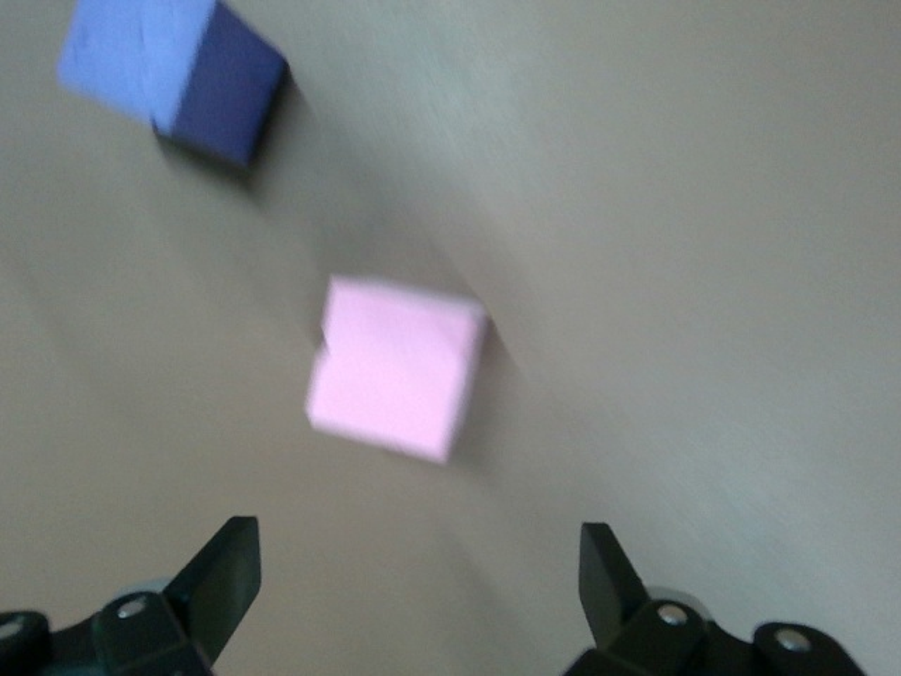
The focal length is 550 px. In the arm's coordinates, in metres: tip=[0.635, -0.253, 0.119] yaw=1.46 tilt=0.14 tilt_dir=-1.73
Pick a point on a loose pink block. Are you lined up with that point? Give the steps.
Loose pink block: at (394, 365)
Spot straight below the gripper: (468, 444)
Error right in the picture ≈ -0.022 m
Error up in the picture ≈ 0.049 m
Picture right, in the arm's axes = (cos(yaw), sin(yaw)) = (cos(1.46), sin(1.46)) = (0.111, 0.994)
Picture up, in the arm's axes = (-sin(yaw), cos(yaw)) = (-0.994, 0.111)
Move = error right × picture right + error up × picture up = -0.022 × (0.111, 0.994) + 0.049 × (-0.994, 0.111) = (-0.051, -0.016) m
New position = tip + move = (0.635, -0.253) + (-0.051, -0.016) = (0.584, -0.269) m
Length of the move = √((-0.051)² + (-0.016)²) = 0.053 m
Lined up (within 0.02 m)? 0.053 ≥ 0.02, so no
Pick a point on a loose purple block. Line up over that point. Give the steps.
Loose purple block: at (176, 76)
Spot straight below the gripper: (468, 444)
Error right in the picture ≈ -0.112 m
Error up in the picture ≈ 0.171 m
Picture right, in the arm's axes = (cos(yaw), sin(yaw)) = (cos(1.46), sin(1.46)) = (0.111, 0.994)
Picture up, in the arm's axes = (-sin(yaw), cos(yaw)) = (-0.994, 0.111)
Move = error right × picture right + error up × picture up = -0.112 × (0.111, 0.994) + 0.171 × (-0.994, 0.111) = (-0.182, -0.092) m
New position = tip + move = (0.635, -0.253) + (-0.182, -0.092) = (0.453, -0.345) m
Length of the move = √((-0.182)² + (-0.092)²) = 0.204 m
Lined up before moving (within 0.02 m)? 0.204 ≥ 0.02, so no
